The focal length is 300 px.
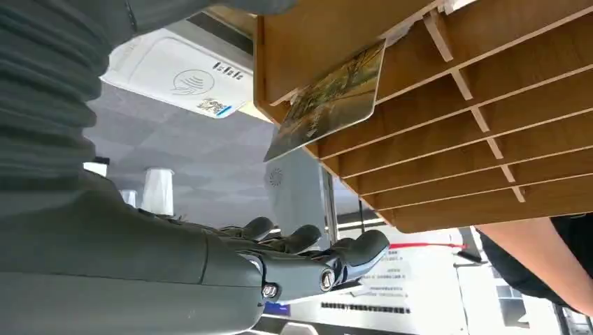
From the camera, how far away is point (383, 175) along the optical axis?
22.6 centimetres

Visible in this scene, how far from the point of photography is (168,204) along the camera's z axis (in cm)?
259.7

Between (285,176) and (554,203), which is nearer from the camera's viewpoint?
(554,203)

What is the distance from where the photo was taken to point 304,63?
0.530ft

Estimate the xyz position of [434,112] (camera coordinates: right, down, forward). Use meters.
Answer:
(0.071, -0.030, 0.156)

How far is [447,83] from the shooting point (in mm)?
153

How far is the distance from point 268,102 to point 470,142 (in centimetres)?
11.6

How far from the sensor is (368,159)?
20.9 cm

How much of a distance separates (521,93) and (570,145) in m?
0.04

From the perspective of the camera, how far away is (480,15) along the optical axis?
122 mm

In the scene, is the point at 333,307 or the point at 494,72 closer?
the point at 494,72

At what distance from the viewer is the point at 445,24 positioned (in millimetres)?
131

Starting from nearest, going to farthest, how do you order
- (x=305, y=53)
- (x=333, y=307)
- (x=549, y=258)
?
(x=305, y=53), (x=549, y=258), (x=333, y=307)

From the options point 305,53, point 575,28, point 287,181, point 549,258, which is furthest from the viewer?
point 287,181

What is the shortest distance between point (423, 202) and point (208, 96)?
7.37 inches

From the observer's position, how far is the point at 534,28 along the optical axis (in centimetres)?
10.9

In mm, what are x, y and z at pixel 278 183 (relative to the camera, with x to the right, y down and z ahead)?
(-88, 64, 1425)

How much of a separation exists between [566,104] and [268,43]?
15.7 centimetres

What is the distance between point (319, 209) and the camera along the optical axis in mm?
1420

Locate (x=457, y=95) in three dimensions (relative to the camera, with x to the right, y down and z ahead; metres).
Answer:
(0.079, -0.036, 0.148)

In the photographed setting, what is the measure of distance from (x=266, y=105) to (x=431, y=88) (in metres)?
0.09

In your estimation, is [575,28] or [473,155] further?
[473,155]

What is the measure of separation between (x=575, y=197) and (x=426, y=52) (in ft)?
0.46
